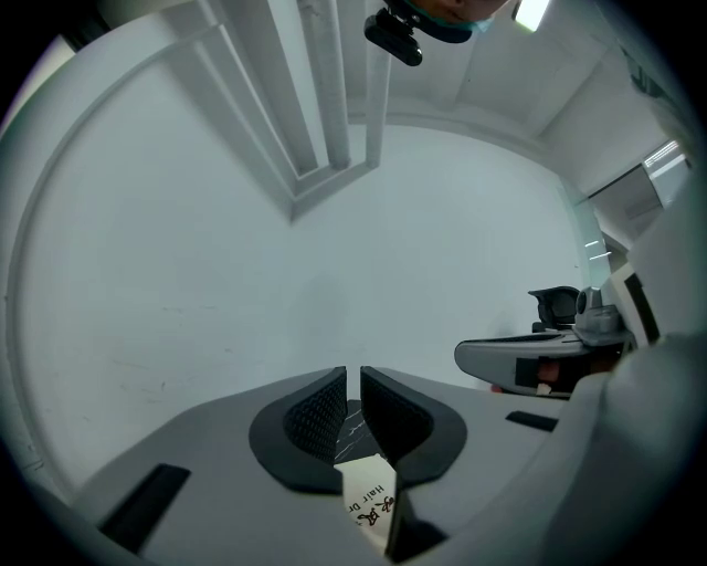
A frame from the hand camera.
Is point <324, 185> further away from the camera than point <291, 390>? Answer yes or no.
Yes
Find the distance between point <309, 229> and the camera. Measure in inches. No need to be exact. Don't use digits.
Thirty-seven inches
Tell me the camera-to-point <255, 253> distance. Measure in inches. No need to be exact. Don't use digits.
Twenty-five inches
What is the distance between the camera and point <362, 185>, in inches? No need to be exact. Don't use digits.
Thirty-eight inches
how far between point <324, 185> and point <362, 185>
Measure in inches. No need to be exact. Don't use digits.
Ten inches
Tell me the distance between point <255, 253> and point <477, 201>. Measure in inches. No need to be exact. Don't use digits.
Fifty-three inches
